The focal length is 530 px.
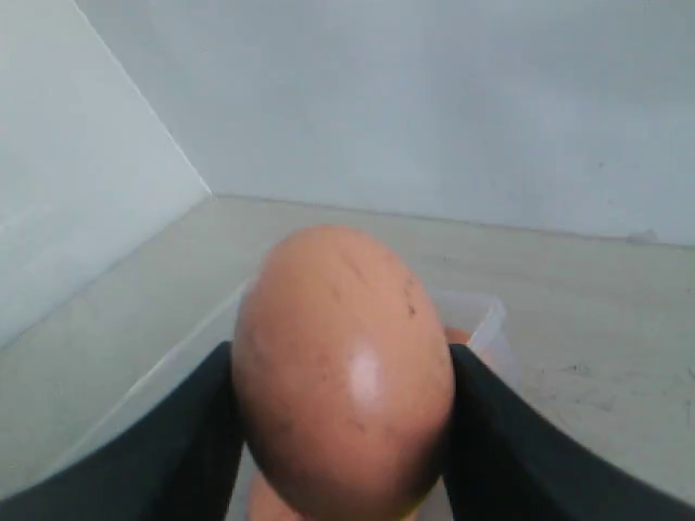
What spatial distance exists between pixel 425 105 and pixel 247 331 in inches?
14.64

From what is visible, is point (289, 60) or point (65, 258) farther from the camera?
point (65, 258)

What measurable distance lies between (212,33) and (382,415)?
0.60 metres

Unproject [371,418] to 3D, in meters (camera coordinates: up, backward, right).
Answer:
(-0.029, -0.086, 0.004)

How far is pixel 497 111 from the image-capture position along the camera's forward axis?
1.274 ft

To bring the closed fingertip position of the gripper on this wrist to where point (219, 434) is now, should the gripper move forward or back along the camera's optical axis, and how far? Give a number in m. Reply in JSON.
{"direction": "back", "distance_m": 0.025}

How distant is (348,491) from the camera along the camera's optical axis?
0.285 ft

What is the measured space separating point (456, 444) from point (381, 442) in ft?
0.07

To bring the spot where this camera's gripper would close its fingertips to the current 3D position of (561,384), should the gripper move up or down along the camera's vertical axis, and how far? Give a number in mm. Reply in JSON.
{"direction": "down", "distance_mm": 53}

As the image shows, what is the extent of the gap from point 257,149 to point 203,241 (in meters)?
0.19

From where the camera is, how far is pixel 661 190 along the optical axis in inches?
13.36

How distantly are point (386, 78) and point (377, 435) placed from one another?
400mm

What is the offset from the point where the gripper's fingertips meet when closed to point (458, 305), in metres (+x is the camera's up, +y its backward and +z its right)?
(-0.008, -0.201, 0.068)

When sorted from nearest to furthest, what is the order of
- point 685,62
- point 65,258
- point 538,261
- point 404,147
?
point 685,62 < point 538,261 < point 404,147 < point 65,258

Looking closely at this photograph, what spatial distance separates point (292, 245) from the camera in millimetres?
105

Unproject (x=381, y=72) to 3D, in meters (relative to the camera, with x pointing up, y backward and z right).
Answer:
(0.139, -0.448, 0.030)

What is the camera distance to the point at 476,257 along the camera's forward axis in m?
0.46

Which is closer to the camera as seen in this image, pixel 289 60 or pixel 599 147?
pixel 599 147

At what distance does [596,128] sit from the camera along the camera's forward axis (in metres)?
0.34

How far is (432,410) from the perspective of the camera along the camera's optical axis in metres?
0.09

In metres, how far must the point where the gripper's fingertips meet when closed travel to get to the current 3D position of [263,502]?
0.20

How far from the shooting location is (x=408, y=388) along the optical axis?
89 millimetres

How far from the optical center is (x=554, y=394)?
31.0cm

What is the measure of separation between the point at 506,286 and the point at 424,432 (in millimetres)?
336

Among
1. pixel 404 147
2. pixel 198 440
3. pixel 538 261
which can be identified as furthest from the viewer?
pixel 404 147

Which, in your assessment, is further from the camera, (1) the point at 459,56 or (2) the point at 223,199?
(2) the point at 223,199

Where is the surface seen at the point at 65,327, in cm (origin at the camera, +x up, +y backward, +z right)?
(-13.2, -80.4, -41.7)
